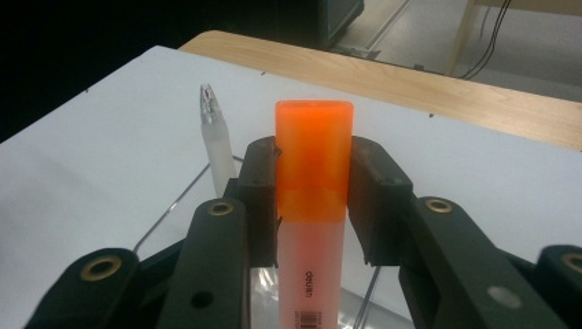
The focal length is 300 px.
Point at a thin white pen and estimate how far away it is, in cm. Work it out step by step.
Position in the image: (214, 129)
Edge pixels: (205, 142), (228, 136)
Size in pixels = sqrt((228 - 205)^2 + (142 - 136)^2) = 24 px
Real size: about 1.0 cm
Distance = focal length * real size / size in pixels = 300 * 1.0 / 24 = 12.5 cm
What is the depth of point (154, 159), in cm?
29.1
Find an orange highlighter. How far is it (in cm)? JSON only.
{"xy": [312, 121], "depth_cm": 9.4}
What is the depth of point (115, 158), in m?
0.298
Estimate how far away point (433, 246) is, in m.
0.062
